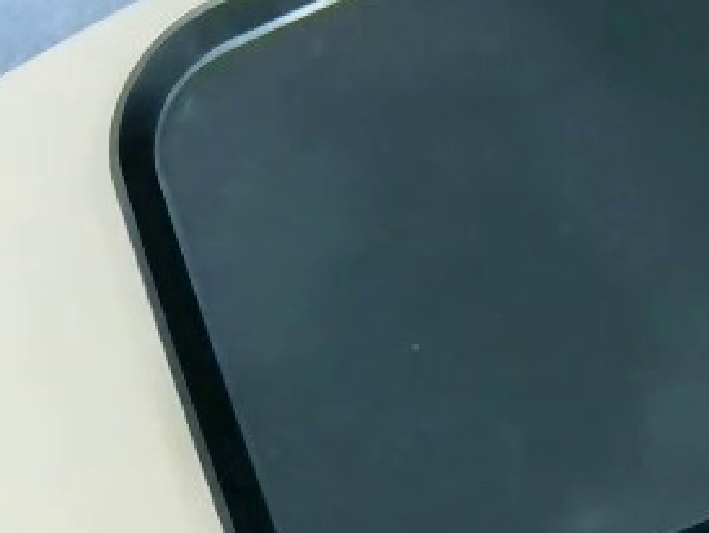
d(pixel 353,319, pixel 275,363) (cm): 3.2
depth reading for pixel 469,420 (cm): 30.9
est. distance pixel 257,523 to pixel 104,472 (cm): 6.7
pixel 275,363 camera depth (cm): 33.0
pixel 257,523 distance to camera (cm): 31.0
